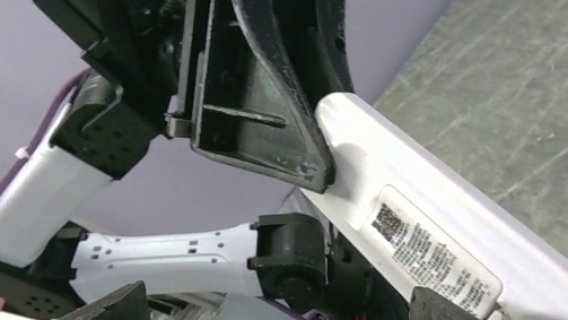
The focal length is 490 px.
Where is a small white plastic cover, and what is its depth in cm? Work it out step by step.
Location: (437, 236)
Edges: (397, 288), (475, 187)
Span in the image = √((475 − 397)² + (288 − 187)²) = 128 px
True span ≈ 4.8 cm
Distance from the camera = focal length × true span ÷ span in the image = 490 × 4.8 ÷ 128 = 18.4 cm
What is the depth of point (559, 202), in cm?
42.1
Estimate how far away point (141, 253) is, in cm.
49.8
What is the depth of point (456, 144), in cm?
55.6
